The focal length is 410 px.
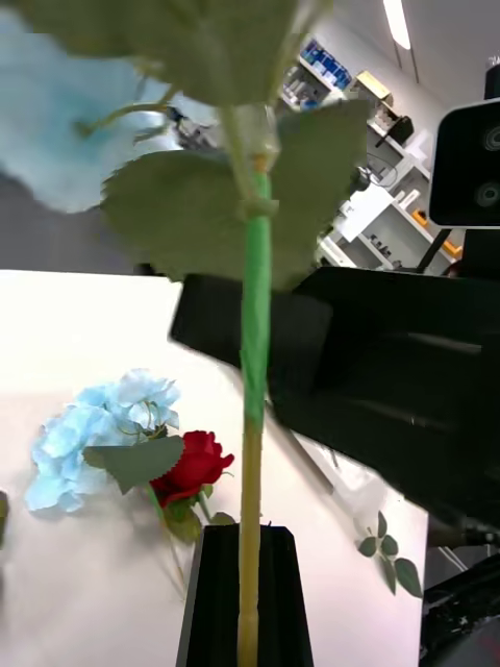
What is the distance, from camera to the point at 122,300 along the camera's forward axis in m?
0.656

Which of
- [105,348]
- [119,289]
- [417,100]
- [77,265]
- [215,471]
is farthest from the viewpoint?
[417,100]

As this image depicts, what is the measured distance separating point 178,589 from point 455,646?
0.907 metres

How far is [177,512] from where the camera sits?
438 millimetres

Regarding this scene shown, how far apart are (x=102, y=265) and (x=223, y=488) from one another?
190.9cm

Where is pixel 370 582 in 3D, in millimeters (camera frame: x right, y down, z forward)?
(180, 366, 596)

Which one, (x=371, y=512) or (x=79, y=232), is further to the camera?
(x=79, y=232)

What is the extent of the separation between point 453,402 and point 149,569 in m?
0.365

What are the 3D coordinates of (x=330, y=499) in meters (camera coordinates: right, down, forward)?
(0.138, 0.276, 0.677)

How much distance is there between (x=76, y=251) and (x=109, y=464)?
2010 millimetres

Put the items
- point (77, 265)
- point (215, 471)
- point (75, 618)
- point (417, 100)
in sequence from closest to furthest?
point (75, 618)
point (215, 471)
point (77, 265)
point (417, 100)

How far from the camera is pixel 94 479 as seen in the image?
359 mm

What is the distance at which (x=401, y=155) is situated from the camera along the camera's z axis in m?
5.173

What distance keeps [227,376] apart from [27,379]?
0.356 metres

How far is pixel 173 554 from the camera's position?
1.329ft

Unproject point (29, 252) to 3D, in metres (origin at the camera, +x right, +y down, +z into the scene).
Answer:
(-0.985, -0.367, 1.832)

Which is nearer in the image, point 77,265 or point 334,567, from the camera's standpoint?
point 334,567

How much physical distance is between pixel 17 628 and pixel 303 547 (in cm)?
36.6

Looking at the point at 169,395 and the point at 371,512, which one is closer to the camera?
the point at 169,395

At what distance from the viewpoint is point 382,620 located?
556 millimetres

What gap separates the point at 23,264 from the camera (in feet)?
5.777

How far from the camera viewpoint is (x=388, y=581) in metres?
0.629

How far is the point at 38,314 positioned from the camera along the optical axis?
0.506 meters
